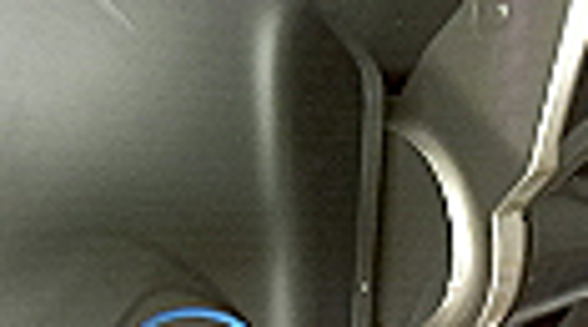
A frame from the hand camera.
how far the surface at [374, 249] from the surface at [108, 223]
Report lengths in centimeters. Roughly 11.9 centimeters in a straight line.
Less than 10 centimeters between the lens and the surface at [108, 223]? No.
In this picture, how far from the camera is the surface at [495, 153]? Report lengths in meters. Around 0.165 meters.
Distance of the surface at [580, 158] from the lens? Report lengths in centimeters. Depth: 15.8 centimeters.
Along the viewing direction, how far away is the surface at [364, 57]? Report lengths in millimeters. Somewhere near 202 millimeters.
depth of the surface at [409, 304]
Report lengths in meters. The surface at [409, 304] sits about 0.201 meters away.
